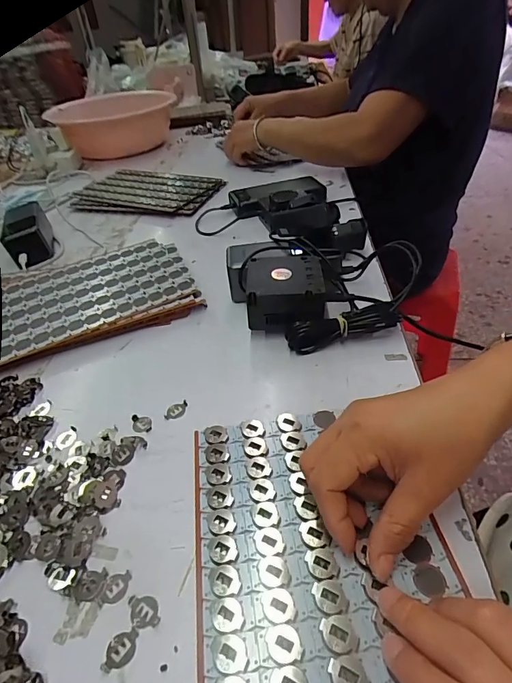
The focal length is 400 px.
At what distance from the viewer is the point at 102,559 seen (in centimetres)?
26.4

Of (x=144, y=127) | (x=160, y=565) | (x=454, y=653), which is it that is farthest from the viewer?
(x=144, y=127)

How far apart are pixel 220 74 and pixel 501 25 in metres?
1.30

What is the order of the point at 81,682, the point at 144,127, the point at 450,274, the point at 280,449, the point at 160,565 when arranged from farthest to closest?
the point at 144,127 > the point at 450,274 > the point at 280,449 > the point at 160,565 > the point at 81,682

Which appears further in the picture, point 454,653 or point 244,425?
point 244,425

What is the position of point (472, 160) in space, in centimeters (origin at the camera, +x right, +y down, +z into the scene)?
(41.8, -34.9, 77.2)

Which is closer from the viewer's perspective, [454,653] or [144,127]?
[454,653]

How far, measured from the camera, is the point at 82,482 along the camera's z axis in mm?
302

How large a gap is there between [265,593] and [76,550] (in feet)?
0.42

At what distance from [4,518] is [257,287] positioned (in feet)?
0.90

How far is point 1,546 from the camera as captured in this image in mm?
269

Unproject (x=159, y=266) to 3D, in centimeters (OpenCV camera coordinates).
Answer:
(-12.4, -9.6, 51.4)

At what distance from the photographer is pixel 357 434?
23.4cm

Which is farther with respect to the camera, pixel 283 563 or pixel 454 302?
pixel 454 302

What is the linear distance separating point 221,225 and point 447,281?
561mm

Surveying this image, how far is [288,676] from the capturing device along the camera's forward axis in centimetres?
20.6

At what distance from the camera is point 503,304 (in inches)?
61.82

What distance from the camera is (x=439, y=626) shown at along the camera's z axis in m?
0.19

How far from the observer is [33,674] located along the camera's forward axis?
21.8 cm

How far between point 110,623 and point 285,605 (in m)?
0.10

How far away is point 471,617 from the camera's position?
0.19 meters

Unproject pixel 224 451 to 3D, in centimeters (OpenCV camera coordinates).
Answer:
(-2.5, 8.6, 31.4)

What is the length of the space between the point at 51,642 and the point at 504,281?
6.367 ft
